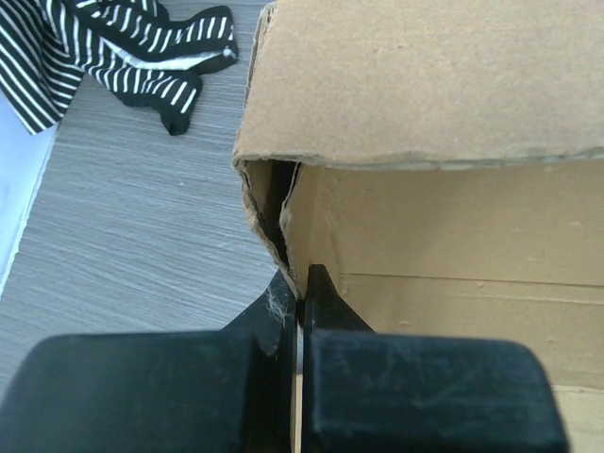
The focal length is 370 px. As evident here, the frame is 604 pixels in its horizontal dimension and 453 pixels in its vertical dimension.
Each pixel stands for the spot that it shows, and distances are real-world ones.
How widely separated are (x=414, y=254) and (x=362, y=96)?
158mm

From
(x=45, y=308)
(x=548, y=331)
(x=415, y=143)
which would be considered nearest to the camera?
(x=415, y=143)

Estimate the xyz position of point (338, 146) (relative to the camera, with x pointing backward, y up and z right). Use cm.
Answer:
(-7.0, 1.5, 0.7)

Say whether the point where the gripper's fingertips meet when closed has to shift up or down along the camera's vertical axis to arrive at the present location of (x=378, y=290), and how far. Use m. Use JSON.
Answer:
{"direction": "down", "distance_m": 0.022}

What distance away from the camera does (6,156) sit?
351mm

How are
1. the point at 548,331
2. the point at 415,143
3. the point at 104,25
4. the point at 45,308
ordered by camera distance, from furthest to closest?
the point at 45,308
the point at 104,25
the point at 548,331
the point at 415,143

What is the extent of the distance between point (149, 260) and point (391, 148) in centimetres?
26.5

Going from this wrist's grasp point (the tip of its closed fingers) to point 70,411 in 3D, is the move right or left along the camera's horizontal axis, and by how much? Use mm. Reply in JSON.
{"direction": "left", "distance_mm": 17}

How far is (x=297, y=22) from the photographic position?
0.086m

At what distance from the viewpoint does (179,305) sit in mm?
279

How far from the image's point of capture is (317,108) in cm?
7.5

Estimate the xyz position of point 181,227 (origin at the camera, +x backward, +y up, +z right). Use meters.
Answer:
(-0.290, 0.000, -0.095)

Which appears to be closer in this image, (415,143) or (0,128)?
(415,143)

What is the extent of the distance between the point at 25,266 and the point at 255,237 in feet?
0.700

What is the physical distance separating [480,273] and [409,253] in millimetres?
47

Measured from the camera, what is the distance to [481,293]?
22.5cm

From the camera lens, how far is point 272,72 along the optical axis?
8.0 cm

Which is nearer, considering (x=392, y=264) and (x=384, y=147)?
(x=384, y=147)

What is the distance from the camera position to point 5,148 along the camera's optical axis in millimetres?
351

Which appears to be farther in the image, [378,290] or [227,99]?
[227,99]

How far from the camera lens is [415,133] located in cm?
7.0

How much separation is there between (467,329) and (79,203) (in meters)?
0.319

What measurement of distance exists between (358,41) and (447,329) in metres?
0.192

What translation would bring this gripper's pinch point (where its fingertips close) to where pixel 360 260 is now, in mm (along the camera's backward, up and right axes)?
(-73, -2, 37)

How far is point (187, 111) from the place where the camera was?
29.9 cm

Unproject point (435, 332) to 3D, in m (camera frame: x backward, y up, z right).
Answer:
(-0.226, -0.064, 0.081)

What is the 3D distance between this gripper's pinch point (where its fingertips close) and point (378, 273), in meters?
0.096
